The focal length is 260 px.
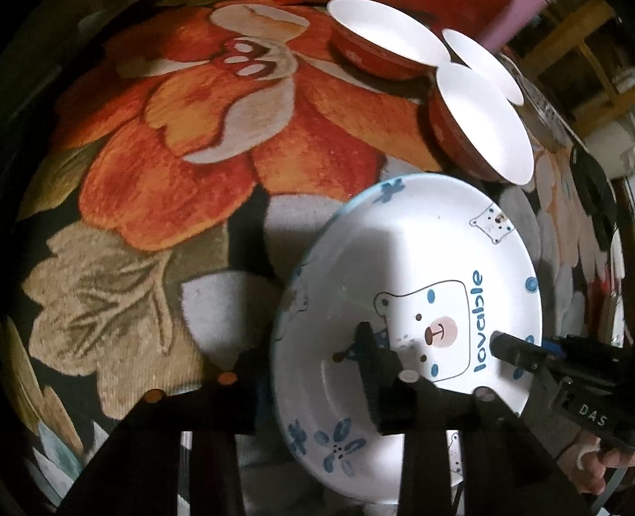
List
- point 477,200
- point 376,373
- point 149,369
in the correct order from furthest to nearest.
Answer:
1. point 477,200
2. point 149,369
3. point 376,373

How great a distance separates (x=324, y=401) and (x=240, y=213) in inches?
4.18

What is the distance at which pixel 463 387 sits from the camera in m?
0.135

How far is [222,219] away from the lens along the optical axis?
13.0 cm

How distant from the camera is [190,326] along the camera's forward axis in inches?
4.57

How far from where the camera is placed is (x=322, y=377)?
11.6cm

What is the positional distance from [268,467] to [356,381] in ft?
0.244

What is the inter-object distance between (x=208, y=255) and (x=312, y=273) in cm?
5.9

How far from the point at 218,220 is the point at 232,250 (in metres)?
0.018

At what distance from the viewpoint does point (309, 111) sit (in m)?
0.156

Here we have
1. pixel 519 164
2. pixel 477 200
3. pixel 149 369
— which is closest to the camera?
pixel 149 369

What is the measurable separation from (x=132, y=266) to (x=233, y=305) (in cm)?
6.2

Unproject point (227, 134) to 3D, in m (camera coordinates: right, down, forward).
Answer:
(-0.056, -0.077, 0.140)

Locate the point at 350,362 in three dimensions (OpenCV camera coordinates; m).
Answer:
(0.017, 0.053, 0.122)

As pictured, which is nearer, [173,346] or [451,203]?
[173,346]

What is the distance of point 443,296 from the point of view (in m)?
0.143

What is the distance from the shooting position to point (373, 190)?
106 mm

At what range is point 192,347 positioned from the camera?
11.4 cm

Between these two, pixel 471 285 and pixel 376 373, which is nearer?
pixel 376 373

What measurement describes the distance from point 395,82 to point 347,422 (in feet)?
0.850

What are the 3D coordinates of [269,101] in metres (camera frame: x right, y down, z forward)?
(-0.033, -0.107, 0.151)

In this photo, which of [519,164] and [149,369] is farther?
[519,164]

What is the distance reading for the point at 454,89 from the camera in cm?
15.5
